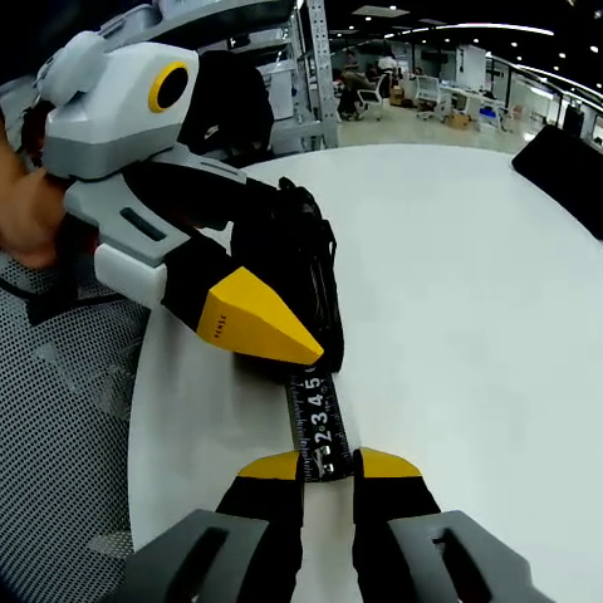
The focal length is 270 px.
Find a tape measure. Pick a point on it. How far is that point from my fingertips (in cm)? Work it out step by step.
Where the fingertips would meet: at (337, 440), depth ≈ 12.5 cm
Tape measure: at (317, 423), depth ≈ 11.7 cm
Forward = object depth - fingertip depth = 11.7 - 12.5 = -0.8 cm
Right of the fingertips ≈ -1.0 cm
Down from the fingertips ≈ -1.3 cm
Total distance = √(forward² + right² + down²) = √((-0.8)² + (-1.0)² + (-1.3)²) = 1.8 cm
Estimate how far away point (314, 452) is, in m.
0.11
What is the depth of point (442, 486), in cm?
11.0
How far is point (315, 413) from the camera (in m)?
0.12
